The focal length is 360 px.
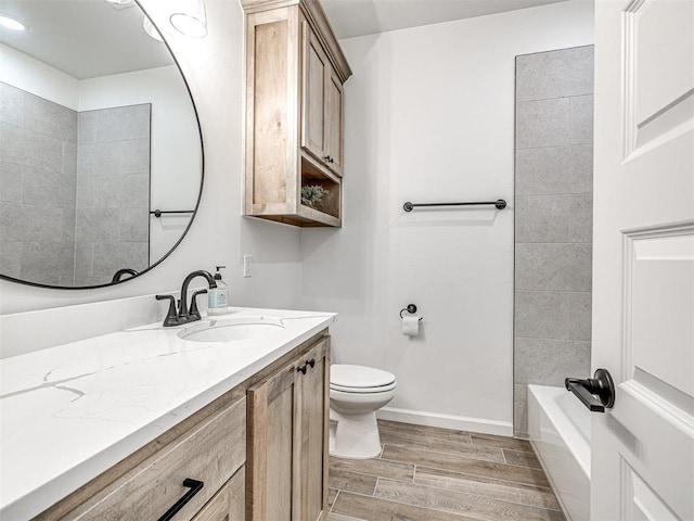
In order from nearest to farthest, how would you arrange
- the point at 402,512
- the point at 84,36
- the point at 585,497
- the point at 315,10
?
the point at 84,36
the point at 585,497
the point at 402,512
the point at 315,10

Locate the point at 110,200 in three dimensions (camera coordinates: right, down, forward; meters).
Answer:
(-0.73, -0.19, 1.13)

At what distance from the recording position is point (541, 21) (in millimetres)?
2230

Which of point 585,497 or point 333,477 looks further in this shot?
point 333,477

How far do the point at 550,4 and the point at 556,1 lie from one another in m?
0.03

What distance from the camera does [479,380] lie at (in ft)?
7.65

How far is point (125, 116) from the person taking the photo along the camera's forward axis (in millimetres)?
1176

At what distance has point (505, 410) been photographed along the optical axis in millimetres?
2287

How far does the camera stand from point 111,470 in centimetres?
48

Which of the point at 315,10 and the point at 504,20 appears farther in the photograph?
the point at 504,20

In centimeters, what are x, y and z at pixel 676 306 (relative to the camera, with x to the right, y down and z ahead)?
(43, 6, 48)

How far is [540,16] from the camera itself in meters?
2.23

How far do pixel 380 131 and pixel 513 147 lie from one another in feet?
2.84

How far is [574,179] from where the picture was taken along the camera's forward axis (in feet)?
7.05

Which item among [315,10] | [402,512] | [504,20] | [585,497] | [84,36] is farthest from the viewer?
[504,20]

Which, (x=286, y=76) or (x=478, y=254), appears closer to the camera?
(x=286, y=76)

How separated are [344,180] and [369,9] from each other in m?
1.06

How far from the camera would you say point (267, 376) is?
35.7 inches

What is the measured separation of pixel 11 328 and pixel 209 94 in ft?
3.77

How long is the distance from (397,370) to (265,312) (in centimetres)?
131

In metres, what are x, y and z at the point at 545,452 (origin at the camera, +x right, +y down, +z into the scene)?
(1.01, 0.97, 1.83)

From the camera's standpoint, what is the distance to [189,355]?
0.84m

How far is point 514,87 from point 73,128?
232cm
